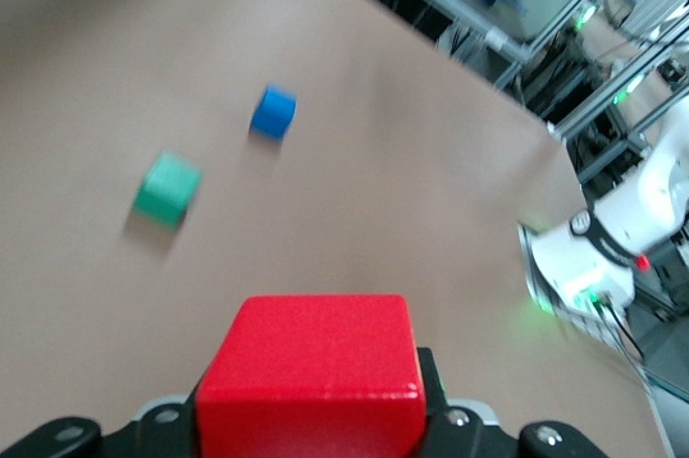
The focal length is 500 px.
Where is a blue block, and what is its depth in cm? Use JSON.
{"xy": [273, 115], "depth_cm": 71.7}
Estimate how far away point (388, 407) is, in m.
0.099
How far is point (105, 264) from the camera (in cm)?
47.9
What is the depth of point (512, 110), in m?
1.433
